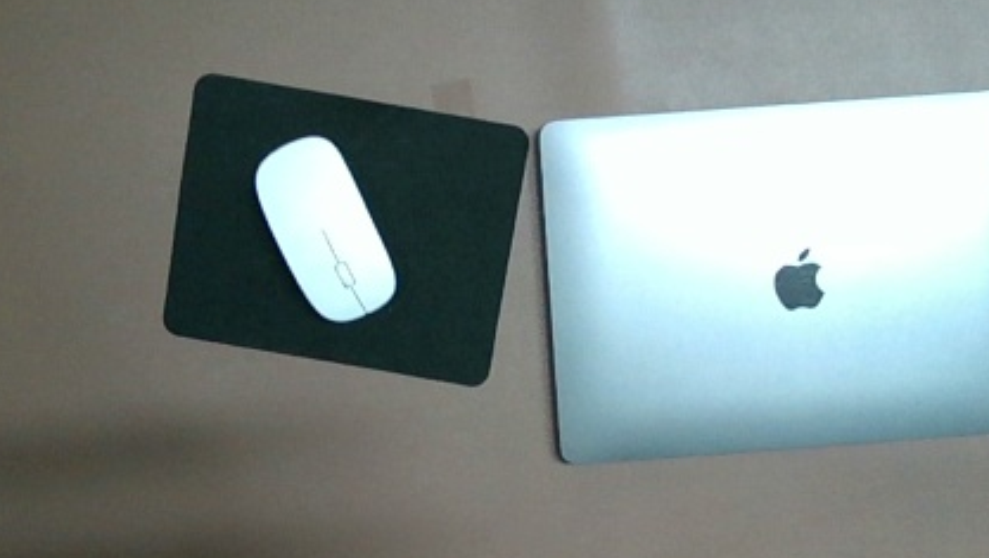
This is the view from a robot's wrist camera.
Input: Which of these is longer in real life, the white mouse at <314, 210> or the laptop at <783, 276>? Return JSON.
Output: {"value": "laptop"}
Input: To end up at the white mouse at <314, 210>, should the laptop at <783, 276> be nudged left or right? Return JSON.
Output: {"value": "left"}
